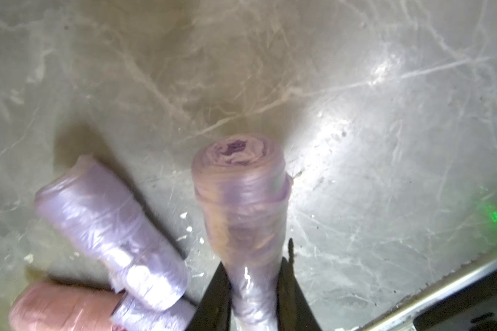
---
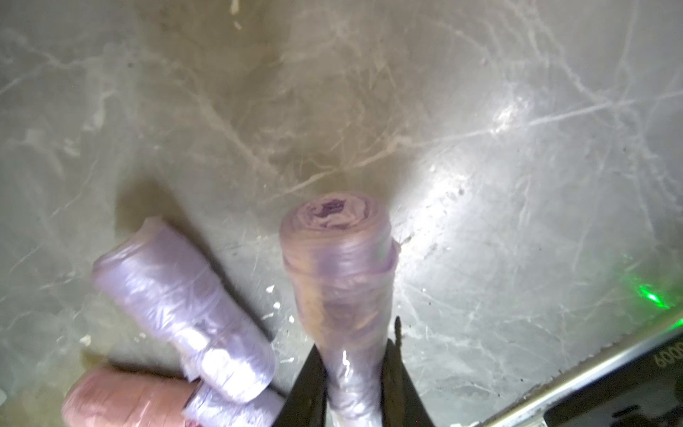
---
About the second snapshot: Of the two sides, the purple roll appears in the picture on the left.
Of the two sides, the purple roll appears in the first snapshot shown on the left.
